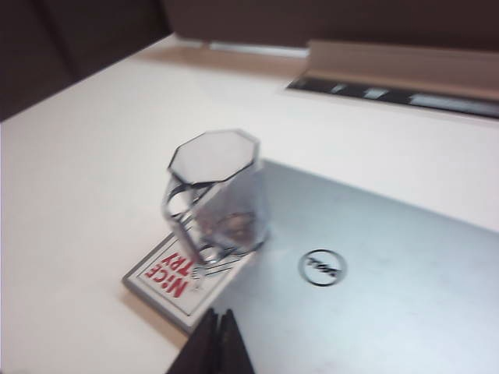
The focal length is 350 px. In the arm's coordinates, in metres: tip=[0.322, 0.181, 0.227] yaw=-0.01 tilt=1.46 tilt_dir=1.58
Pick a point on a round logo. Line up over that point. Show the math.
Round logo: pixel (320, 267)
Spot straight below the gripper: below the picture
Offset right in the picture ~ 0.042 m
Offset up in the picture ~ 0.159 m
Picture right, in the arm's axes = (cos(yaw), sin(yaw)) = (cos(-0.01), sin(-0.01)) = (1.000, -0.010)
Picture up, in the arm's axes = (-sin(yaw), cos(yaw)) = (0.010, 1.000)
Move = offset right * picture right + offset up * picture up = 0.042 * (1.000, -0.010) + 0.159 * (0.010, 1.000) = (0.044, 0.159) m
New position = tip + move = (0.322, 0.181) + (0.044, 0.159) = (0.366, 0.340) m
Distance to move = sqrt(0.044**2 + 0.159**2) = 0.165 m
Already lined up (within 0.02 m)? 0.165 >= 0.02, so no
